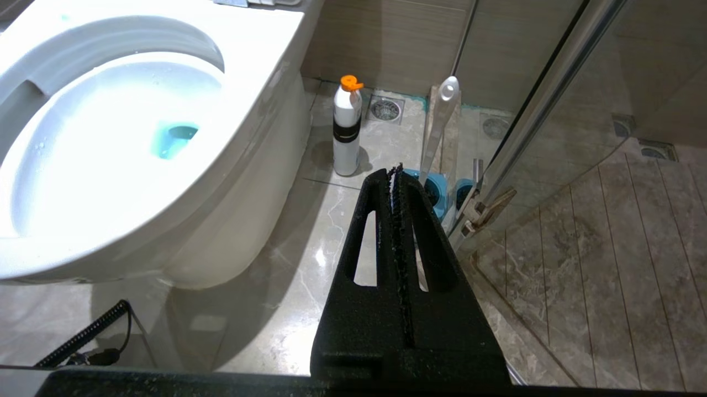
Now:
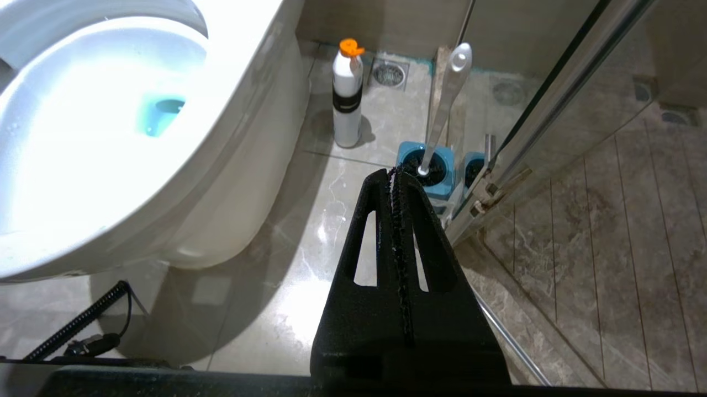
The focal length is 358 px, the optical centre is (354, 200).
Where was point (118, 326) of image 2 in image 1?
[117, 344]
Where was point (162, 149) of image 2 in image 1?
[180, 164]
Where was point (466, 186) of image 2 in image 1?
[457, 208]
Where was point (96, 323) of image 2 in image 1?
[94, 342]
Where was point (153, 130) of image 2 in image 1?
[166, 153]
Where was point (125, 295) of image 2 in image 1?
[125, 314]
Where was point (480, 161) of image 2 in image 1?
[470, 186]
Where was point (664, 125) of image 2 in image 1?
[643, 159]
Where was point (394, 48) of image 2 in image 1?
[390, 86]
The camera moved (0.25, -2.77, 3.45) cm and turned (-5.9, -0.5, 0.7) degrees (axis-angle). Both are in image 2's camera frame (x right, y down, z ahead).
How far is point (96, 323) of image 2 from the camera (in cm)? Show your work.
In image 1: (94, 342)
Lens distortion: small
With the camera's turn undone = (94, 342) rotated by (5.9, 0.5, -0.7) degrees = (109, 303)
Shift in y = 303 - 323 = -20 px
Pixels from centre = 303 - 200 = 103 px
Depth = (focal length * move down - pixels from centre * move ahead) / shift = (358 * (-2.77) - 103 * 3.45) / (-20) = (-991.66 - 355.35) / (-20) = -1347.01 / (-20) = 67.4 cm
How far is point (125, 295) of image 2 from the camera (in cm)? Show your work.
In image 1: (125, 314)
Lens distortion: small
With the camera's turn undone = (125, 314) rotated by (5.9, 0.5, -0.7) degrees = (137, 277)
Shift in y = 277 - 295 = -18 px
Pixels from centre = 277 - 200 = 77 px
Depth = (focal length * move down - pixels from centre * move ahead) / shift = (358 * (-2.77) - 77 * 3.45) / (-18) = (-991.66 - 265.65) / (-18) = -1257.31 / (-18) = 69.9 cm
